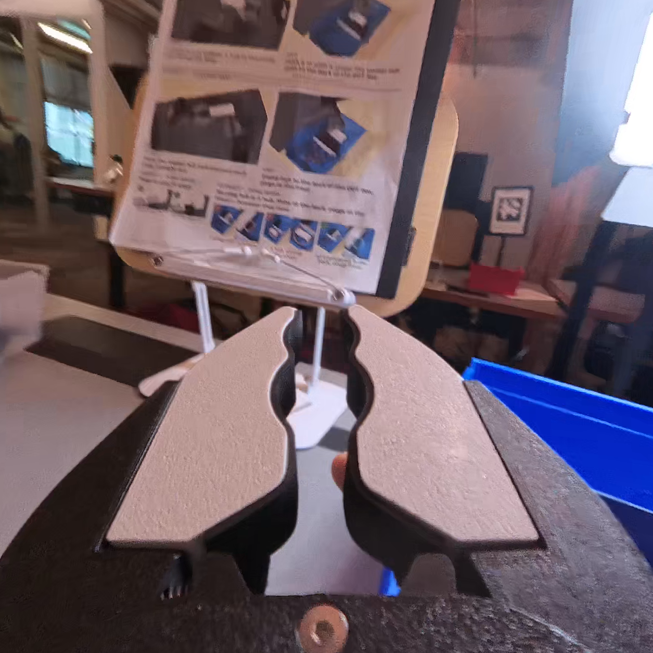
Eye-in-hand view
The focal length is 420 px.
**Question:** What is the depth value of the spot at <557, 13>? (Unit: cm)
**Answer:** 491.5

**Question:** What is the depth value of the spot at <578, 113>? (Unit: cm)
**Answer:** 41.5

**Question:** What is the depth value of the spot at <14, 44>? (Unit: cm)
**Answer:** 501.7

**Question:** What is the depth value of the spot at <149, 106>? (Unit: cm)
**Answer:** 45.2

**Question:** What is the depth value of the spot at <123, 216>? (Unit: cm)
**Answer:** 44.4

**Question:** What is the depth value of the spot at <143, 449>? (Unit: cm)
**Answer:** 7.7

